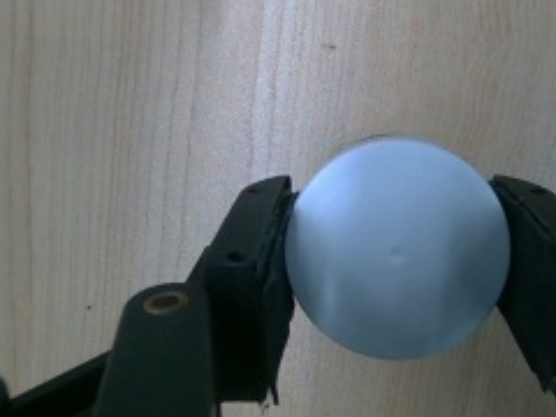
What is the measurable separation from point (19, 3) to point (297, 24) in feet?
0.261

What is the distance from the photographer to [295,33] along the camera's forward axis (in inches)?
5.36

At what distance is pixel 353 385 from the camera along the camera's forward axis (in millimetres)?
150

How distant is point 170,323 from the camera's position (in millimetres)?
68

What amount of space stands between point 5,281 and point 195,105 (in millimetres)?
81

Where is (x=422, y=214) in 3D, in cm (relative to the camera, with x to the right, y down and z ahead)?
(2.5, 0.1, 8.3)

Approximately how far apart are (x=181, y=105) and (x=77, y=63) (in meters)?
0.032

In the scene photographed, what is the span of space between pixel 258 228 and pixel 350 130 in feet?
0.208

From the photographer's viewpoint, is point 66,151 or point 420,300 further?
point 66,151

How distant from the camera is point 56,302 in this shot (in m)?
0.162

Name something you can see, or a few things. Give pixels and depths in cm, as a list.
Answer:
- small round tin [397, 267]: 8.4 cm

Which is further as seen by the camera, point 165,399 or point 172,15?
point 172,15

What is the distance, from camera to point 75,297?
0.528ft

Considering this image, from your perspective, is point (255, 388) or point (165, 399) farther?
point (255, 388)

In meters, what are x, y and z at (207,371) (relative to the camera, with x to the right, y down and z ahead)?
(-0.008, 0.018, 0.059)

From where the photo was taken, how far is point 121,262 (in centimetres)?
15.6

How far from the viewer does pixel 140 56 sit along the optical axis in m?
0.145

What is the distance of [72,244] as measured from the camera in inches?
6.23
